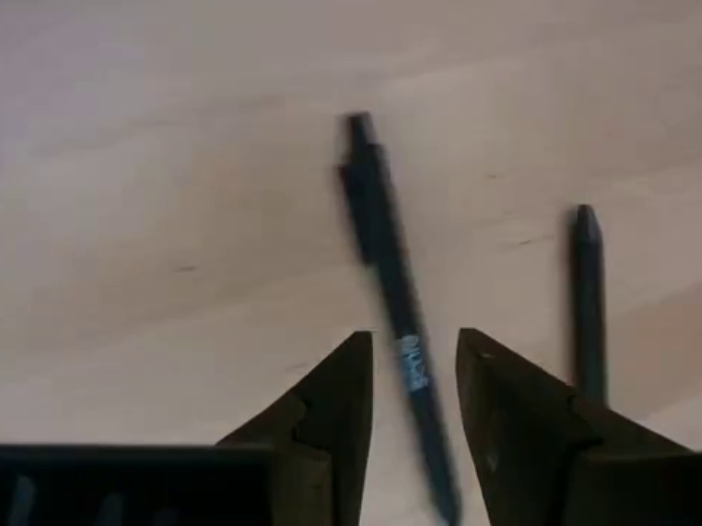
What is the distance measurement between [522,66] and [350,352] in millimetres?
108

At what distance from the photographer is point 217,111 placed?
0.412 ft

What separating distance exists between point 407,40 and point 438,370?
0.337ft

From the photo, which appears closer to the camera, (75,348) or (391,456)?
(75,348)

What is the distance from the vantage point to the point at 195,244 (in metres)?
0.13

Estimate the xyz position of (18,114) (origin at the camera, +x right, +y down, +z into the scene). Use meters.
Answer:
(-0.081, -0.036, 0.115)

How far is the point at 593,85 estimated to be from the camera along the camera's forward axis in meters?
0.15

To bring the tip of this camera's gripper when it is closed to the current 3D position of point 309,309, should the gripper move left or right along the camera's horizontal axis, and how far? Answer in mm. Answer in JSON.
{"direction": "left", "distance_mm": 25}

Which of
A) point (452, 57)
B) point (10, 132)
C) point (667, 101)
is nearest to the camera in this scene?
point (10, 132)

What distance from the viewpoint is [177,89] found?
0.12 m

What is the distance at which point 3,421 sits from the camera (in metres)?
0.13

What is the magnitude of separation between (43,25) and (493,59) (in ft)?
0.39

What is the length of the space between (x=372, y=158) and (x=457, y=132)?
29 mm

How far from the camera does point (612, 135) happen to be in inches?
6.09

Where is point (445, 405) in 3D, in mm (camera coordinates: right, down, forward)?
(32, 49, 161)

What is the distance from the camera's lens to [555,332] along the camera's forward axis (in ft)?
0.55

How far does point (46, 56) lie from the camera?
0.11 meters

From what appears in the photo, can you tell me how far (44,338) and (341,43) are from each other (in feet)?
0.37

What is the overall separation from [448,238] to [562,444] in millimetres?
97

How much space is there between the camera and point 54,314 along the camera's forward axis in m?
0.13

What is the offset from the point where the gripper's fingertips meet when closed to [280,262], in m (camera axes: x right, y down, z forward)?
(-0.033, -0.020, 0.029)

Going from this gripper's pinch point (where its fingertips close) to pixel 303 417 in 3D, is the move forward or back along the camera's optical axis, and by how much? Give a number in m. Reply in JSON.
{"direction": "back", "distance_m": 0.045}

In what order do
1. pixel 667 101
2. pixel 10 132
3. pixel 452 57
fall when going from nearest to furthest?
pixel 10 132 < pixel 452 57 < pixel 667 101

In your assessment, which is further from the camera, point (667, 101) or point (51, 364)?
point (667, 101)

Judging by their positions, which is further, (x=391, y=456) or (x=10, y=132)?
(x=391, y=456)

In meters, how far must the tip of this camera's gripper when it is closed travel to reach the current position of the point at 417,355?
0.04

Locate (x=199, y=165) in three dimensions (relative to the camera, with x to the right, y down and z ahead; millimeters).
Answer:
(-40, -26, 127)
